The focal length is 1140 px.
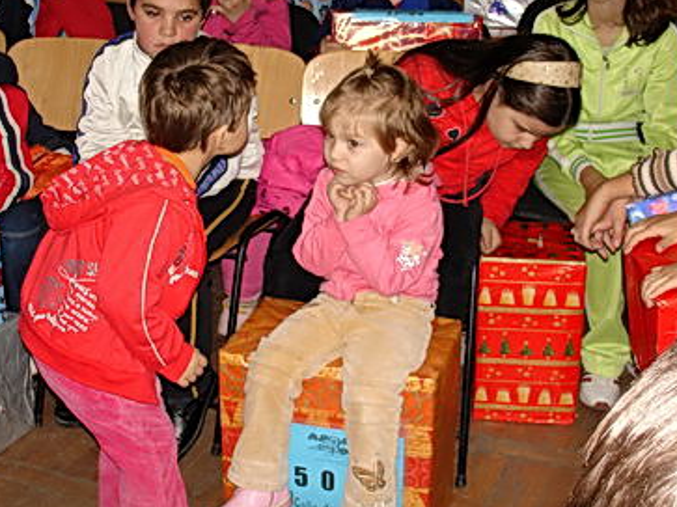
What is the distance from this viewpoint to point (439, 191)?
2886mm

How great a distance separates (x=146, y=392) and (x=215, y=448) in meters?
0.74

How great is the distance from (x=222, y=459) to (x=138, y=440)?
432mm

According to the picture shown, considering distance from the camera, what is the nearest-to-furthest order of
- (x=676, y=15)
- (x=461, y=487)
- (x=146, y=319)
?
(x=146, y=319)
(x=461, y=487)
(x=676, y=15)

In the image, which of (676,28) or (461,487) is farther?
(676,28)

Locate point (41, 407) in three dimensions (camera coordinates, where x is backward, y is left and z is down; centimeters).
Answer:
(-306, 79, 41)

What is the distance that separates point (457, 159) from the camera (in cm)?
287

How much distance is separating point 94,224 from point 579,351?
1390 mm

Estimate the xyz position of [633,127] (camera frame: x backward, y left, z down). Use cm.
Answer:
(-327, -84, -36)

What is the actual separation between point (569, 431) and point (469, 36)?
1.08 metres

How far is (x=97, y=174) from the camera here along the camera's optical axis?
220 cm

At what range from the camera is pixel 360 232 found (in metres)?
2.44

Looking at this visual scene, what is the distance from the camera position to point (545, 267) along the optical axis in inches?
113

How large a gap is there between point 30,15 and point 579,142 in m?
2.09

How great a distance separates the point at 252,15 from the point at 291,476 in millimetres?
1876

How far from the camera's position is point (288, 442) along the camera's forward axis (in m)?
2.45

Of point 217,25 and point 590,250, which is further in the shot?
point 217,25

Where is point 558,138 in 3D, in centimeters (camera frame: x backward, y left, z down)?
(-325, -62, -33)

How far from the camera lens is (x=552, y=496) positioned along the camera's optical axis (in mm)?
2752

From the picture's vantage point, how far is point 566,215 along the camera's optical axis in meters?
3.16

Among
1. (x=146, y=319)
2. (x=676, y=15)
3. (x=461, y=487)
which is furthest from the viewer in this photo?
(x=676, y=15)

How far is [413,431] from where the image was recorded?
93.1 inches

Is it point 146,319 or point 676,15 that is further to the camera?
point 676,15
